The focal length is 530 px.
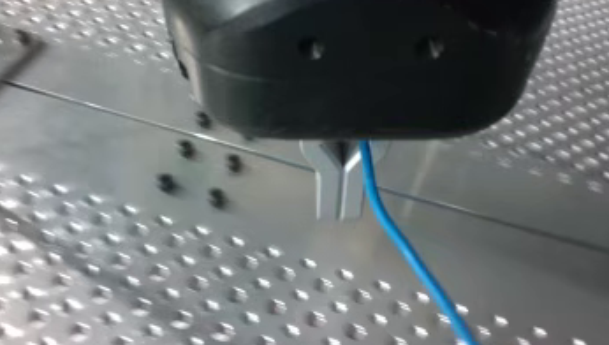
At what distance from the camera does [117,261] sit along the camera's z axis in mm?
266

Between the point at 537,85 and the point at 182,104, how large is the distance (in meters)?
0.281

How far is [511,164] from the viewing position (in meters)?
0.362

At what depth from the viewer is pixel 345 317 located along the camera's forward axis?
26.3 cm

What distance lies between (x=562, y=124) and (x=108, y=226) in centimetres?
32.5

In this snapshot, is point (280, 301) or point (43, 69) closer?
point (280, 301)

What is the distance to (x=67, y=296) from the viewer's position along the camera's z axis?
24.9 cm

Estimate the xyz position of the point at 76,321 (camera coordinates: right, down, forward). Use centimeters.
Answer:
(-10.3, 6.7, 24.1)

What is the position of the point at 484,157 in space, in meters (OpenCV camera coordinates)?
(0.121, -0.010, 0.362)

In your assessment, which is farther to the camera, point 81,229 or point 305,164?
point 305,164

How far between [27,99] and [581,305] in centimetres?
34.5

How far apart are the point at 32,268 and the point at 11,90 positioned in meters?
0.140

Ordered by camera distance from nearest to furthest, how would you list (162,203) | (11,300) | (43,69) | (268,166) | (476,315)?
1. (11,300)
2. (476,315)
3. (162,203)
4. (268,166)
5. (43,69)

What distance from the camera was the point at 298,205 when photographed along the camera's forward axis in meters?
0.309

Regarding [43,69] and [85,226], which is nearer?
[85,226]

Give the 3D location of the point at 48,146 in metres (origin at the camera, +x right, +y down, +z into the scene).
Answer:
(-0.149, -0.015, 0.311)

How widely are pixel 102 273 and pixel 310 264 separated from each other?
0.341ft

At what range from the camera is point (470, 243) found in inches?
12.11

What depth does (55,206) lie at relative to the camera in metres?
0.283

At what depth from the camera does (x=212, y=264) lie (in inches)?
10.70

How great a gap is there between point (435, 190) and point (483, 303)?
78 mm

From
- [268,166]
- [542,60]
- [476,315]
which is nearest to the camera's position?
[476,315]

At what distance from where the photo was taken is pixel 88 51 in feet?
1.239
